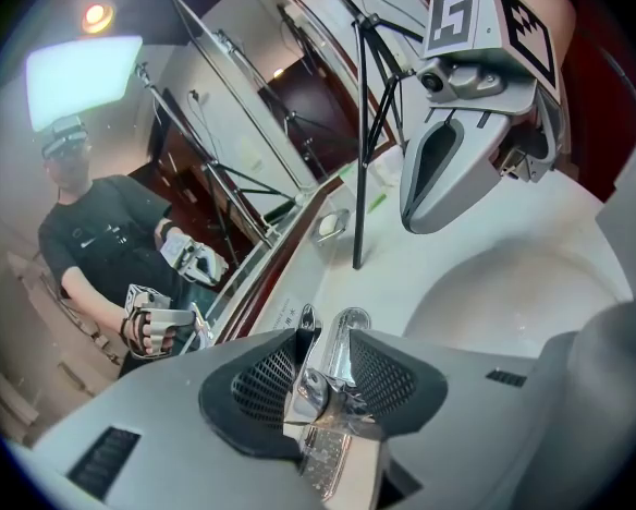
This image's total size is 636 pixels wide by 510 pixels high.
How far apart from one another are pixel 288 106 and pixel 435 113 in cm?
74.2

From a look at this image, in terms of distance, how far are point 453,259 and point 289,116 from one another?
2.524 feet

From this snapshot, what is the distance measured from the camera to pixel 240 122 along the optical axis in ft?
2.077

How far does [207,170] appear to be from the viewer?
475 mm

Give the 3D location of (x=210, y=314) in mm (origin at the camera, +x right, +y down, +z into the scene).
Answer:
(-448, 250, 605)

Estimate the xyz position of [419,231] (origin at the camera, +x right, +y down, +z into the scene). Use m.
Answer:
(0.079, -0.018, 0.113)

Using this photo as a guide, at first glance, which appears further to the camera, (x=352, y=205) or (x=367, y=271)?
(x=352, y=205)

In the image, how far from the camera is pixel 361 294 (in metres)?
0.277

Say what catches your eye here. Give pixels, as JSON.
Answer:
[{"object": "chrome lever", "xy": [326, 391]}]

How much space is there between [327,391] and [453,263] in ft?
0.808

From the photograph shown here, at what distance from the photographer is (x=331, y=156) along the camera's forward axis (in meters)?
0.678

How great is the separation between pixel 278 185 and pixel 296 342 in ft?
2.768

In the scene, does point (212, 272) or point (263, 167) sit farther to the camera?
point (263, 167)

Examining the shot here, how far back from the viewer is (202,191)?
4.647ft

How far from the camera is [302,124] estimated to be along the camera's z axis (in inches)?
23.76

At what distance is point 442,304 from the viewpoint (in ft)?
0.601

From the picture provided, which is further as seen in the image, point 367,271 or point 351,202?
point 351,202

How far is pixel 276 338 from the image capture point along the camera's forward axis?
9.8cm
